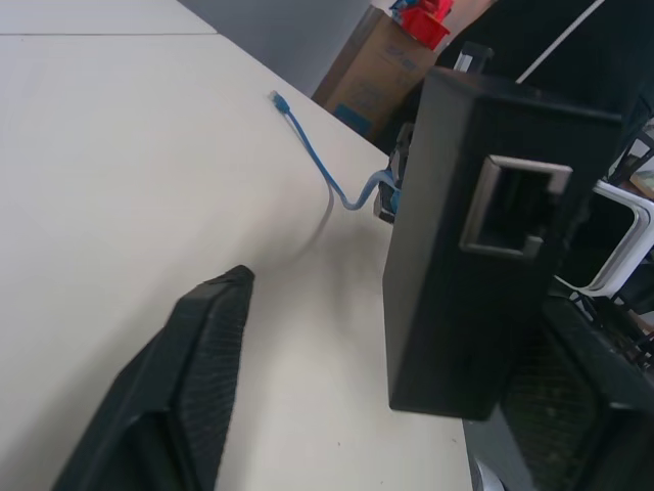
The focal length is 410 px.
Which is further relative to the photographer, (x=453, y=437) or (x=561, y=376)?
(x=453, y=437)

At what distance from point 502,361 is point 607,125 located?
0.140 feet

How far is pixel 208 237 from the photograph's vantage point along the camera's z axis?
0.809 feet

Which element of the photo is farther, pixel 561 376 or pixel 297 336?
pixel 297 336

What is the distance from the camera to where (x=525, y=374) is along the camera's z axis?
0.237 ft

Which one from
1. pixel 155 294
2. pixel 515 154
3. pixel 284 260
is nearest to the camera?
pixel 515 154

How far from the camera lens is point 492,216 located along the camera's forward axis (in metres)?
0.063

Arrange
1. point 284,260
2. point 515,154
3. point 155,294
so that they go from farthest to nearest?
point 284,260 > point 155,294 > point 515,154

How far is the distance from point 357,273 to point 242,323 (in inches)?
8.78

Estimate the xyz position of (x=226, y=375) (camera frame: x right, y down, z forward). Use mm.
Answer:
(-20, 25, 78)

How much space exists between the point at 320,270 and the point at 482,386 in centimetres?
21.8

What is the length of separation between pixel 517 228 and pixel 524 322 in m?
0.018

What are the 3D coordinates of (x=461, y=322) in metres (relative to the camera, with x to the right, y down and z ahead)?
(0.024, 0.013, 0.071)

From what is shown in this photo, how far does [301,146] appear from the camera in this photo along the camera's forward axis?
0.461 meters

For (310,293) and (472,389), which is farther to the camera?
(310,293)

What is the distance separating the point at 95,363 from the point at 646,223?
0.706ft

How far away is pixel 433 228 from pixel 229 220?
22.0 centimetres

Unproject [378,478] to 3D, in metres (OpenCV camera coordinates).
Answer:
(0.023, 0.104, 0.181)

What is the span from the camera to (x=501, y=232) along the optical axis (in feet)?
0.208

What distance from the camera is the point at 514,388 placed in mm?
75

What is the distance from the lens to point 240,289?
9.1 centimetres

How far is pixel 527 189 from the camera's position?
61mm

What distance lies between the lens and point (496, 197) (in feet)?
0.203
